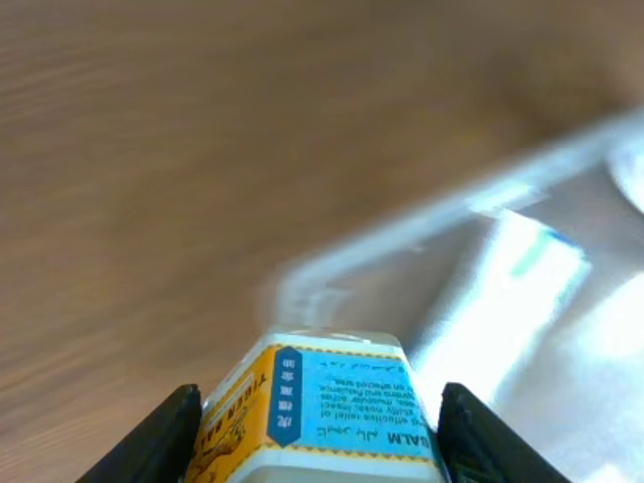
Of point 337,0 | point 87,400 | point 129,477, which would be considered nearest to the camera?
point 129,477

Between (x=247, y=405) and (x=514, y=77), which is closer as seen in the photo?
(x=247, y=405)

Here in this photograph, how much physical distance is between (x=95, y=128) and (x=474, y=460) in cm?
29.7

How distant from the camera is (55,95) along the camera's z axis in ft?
1.003

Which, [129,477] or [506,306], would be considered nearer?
[129,477]

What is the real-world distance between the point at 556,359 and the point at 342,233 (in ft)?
0.498

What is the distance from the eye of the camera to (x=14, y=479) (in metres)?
0.273

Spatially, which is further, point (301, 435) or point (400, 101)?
point (400, 101)

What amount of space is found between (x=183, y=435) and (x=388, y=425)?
0.106 feet

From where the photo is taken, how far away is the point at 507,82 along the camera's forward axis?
0.335 m

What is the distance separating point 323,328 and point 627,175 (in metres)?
0.218

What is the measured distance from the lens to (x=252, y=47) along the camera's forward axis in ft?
1.055

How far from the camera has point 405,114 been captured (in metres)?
0.325

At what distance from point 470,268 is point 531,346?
0.198ft

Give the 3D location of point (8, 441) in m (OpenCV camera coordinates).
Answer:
(-0.168, 0.107, 0.275)

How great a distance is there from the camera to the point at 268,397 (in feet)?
0.246

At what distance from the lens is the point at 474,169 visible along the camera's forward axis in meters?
0.323

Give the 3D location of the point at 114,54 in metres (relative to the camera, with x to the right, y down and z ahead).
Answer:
(-0.128, -0.115, 0.313)

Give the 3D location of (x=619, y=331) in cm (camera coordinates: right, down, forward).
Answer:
(18.6, 5.6, 31.7)

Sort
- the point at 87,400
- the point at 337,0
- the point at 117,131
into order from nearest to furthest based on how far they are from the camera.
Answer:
the point at 87,400
the point at 117,131
the point at 337,0

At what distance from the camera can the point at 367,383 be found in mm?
81

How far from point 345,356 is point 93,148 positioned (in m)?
0.269

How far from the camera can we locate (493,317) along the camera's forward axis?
1.018 feet
